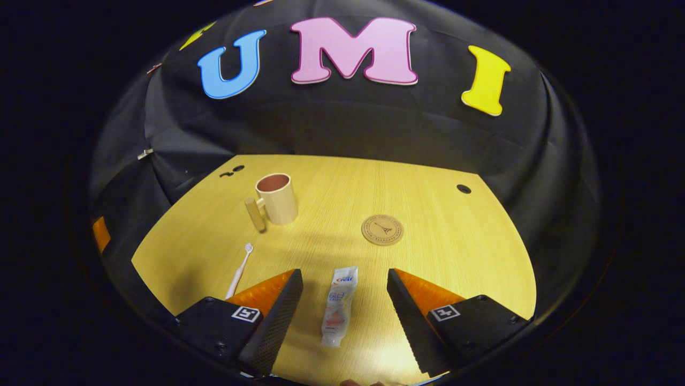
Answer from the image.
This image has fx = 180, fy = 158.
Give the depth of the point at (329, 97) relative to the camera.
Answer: 43.2 cm
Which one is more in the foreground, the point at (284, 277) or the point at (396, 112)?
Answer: the point at (284, 277)
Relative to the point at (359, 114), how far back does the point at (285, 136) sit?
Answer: 10.9 cm
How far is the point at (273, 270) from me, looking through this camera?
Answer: 26.9 cm
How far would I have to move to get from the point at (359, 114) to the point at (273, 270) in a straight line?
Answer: 51.6 cm
